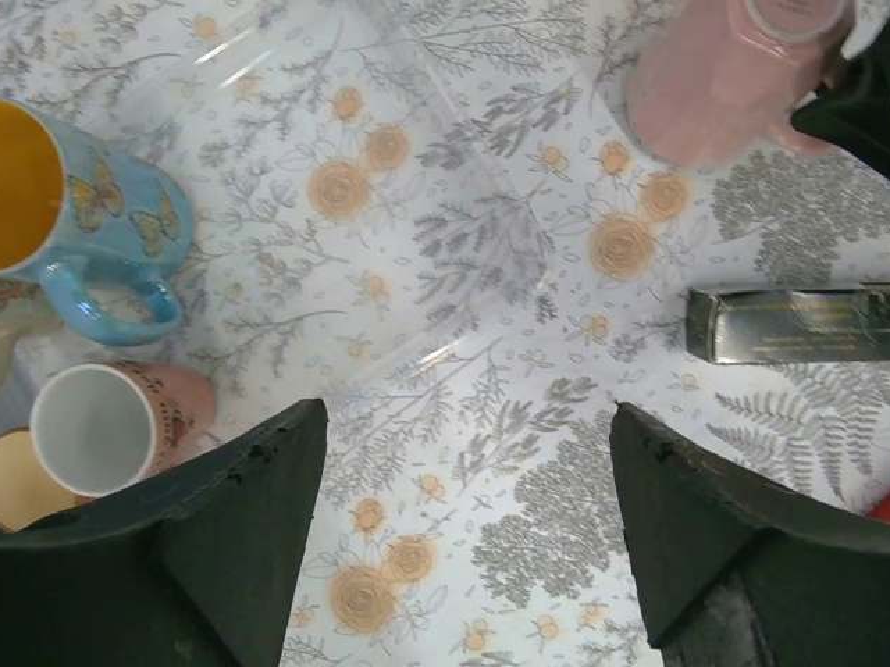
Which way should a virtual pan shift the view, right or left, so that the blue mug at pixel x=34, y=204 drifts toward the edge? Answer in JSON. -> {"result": "right"}
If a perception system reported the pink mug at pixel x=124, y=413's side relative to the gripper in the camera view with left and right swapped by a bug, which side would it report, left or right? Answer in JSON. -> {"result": "right"}
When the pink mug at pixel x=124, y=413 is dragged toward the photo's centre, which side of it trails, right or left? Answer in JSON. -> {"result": "left"}
